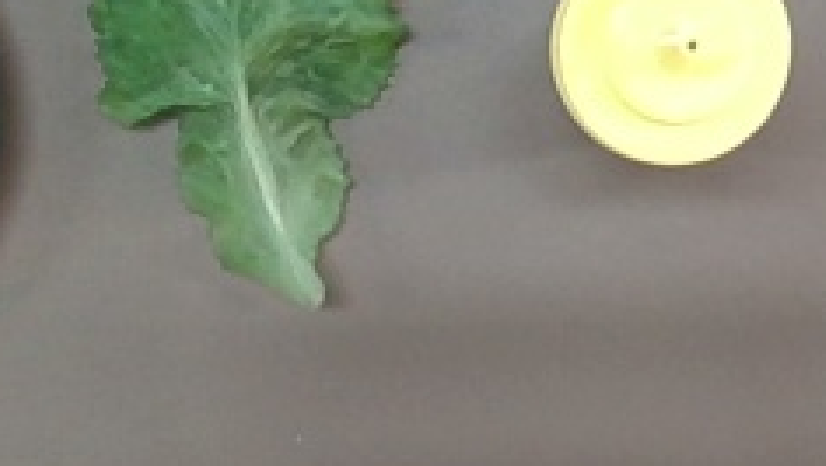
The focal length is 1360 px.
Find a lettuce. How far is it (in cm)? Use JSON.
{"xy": [257, 36], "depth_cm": 49.4}
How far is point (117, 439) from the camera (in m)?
0.538
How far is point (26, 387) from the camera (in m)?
0.535
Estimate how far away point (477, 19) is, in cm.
51.2
